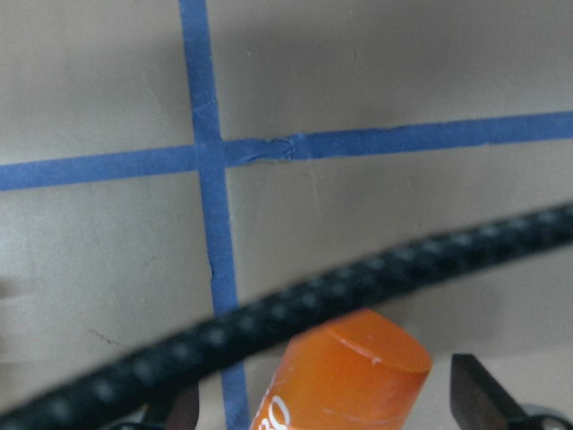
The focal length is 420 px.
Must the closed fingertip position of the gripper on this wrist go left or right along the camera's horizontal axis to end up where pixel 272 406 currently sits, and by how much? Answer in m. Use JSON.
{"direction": "left", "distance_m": 0.018}

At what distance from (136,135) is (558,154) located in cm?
16.1

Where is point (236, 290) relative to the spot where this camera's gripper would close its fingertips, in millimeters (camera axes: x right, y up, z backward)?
(-33, 28, -7)

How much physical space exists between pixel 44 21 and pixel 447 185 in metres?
0.165

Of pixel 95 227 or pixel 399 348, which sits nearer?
pixel 399 348

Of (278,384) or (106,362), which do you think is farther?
(106,362)

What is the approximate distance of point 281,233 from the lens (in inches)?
6.46

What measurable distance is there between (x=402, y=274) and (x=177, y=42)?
12.4cm

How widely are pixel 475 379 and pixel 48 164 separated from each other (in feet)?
0.559

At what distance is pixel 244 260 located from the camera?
0.166 metres

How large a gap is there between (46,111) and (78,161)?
2.2 cm

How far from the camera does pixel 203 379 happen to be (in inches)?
6.78

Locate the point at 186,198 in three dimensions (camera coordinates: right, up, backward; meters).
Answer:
(-0.040, 0.007, -0.163)

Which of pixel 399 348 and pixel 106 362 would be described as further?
pixel 106 362

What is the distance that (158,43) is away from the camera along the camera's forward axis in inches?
6.15

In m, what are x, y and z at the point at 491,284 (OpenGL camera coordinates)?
(0.080, -0.027, -0.164)

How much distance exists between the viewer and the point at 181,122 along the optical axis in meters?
0.160

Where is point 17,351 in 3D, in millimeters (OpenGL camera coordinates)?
(-114, -57, -173)

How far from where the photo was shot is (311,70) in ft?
0.512

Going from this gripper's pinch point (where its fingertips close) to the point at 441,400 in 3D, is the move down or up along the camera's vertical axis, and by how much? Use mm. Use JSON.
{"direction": "down", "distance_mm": 18}

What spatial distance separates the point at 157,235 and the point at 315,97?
0.082m

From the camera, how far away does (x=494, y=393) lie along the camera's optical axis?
116 millimetres

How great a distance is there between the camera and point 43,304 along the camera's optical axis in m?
0.170

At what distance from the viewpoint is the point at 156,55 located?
0.157 meters

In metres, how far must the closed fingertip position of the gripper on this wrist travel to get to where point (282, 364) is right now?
0.018
